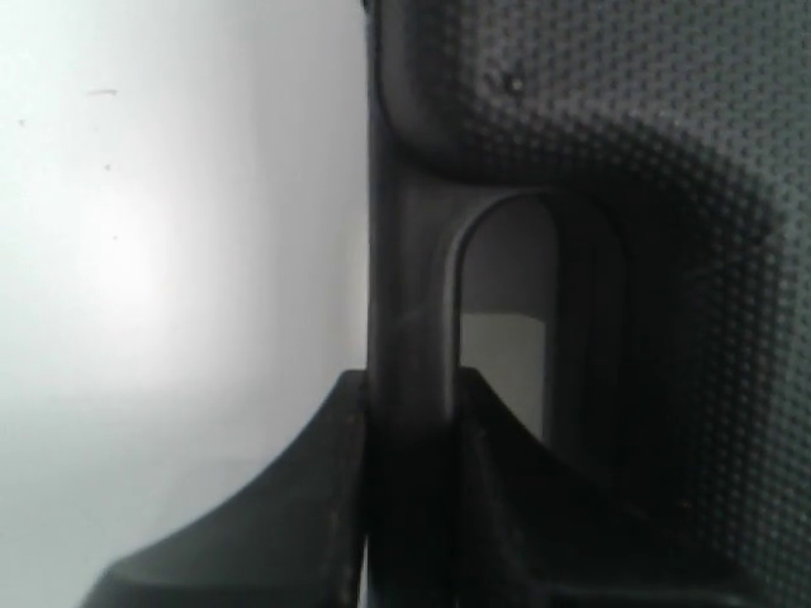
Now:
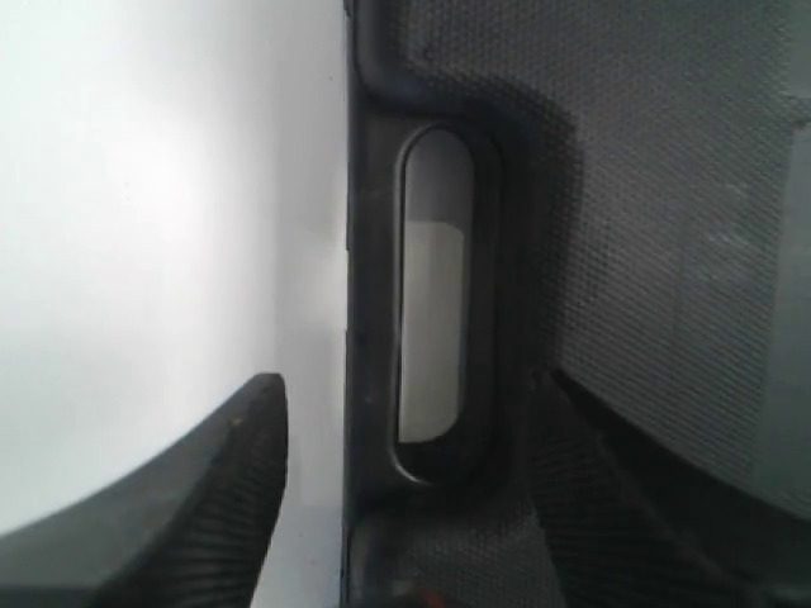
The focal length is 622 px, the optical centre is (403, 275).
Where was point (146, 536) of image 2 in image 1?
on the gripper
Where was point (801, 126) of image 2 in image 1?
out of view
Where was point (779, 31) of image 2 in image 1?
out of view
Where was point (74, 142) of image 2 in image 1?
out of view
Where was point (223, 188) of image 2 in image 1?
out of view
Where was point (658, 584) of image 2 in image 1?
on the gripper
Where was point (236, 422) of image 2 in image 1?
on the gripper
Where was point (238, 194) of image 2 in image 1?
out of view
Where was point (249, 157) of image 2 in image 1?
out of view
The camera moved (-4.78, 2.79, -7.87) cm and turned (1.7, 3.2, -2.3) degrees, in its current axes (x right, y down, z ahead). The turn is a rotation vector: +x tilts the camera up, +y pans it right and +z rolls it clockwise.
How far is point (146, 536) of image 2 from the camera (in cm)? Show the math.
Same point in image 1: it moves with the camera, so can't triangulate
Depth by eye ≈ 6.3 cm
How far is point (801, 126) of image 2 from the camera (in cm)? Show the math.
Same point in image 1: out of view, so can't triangulate
Depth by eye ≈ 15.8 cm
